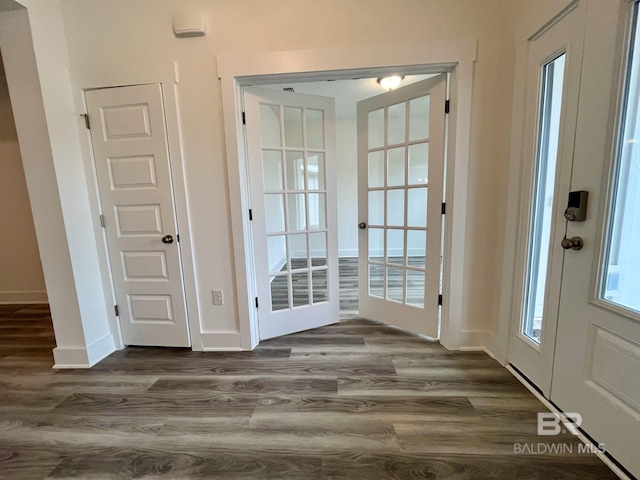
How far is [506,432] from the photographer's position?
136 centimetres

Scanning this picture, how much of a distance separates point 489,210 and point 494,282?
1.78 feet

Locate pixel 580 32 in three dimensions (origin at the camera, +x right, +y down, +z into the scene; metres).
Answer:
(1.23, -0.98, 1.27)

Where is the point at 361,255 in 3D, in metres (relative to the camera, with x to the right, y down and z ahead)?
(0.40, 0.15, 2.62)

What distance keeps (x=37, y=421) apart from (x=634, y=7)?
352cm

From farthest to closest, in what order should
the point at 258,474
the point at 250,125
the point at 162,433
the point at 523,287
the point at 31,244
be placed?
1. the point at 31,244
2. the point at 250,125
3. the point at 523,287
4. the point at 162,433
5. the point at 258,474

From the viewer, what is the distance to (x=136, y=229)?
2.16 m

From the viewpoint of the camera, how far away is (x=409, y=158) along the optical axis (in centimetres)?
218

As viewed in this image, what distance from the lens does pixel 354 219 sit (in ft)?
18.1

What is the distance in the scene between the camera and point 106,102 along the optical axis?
1998 millimetres

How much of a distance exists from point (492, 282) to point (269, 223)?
1.82 meters

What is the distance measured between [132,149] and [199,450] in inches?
80.4

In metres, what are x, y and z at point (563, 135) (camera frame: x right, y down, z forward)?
(1.25, -0.54, 1.38)

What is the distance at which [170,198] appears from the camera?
6.81 feet

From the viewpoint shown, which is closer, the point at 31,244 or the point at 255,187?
the point at 255,187

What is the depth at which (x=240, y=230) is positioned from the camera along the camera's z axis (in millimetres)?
2086

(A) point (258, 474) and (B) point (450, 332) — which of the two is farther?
(B) point (450, 332)

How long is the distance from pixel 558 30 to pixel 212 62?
2092 mm

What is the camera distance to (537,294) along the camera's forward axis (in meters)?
1.69

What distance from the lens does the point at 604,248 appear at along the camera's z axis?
1.21 meters

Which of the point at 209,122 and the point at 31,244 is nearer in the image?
the point at 209,122

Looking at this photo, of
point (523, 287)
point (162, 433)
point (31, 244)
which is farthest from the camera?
point (31, 244)

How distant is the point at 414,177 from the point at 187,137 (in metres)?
1.79
